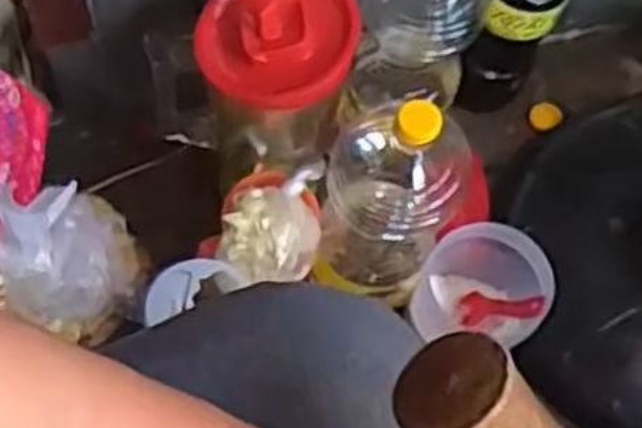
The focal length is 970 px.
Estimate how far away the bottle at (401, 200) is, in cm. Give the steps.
Edge pixels: (422, 97), (363, 294)
True span ≈ 16.6 cm
Span in pixels = √((422 - 363)² + (294 - 97)²) = 206 px
Distance = focal length · true span / span in pixels = 970 · 16.6 / 206 = 78.2 cm
